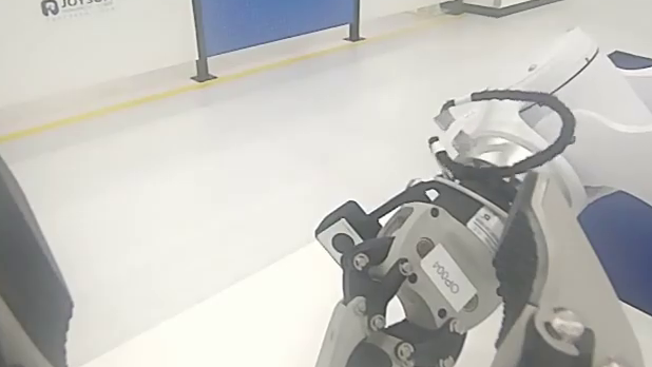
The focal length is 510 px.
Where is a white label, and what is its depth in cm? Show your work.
Location: (438, 267)
Opposite edges: (428, 252), (468, 302)
Apparent size = √((468 - 428)² + (302 - 252)²) = 64 px
Physical size ≈ 3.6 cm
Depth = focal length × physical size / apparent size = 510 × 3.6 / 64 = 28.7 cm
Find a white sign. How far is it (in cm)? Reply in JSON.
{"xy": [49, 7], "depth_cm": 278.6}
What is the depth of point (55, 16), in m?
2.823
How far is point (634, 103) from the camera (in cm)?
32.2
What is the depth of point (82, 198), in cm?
221.0
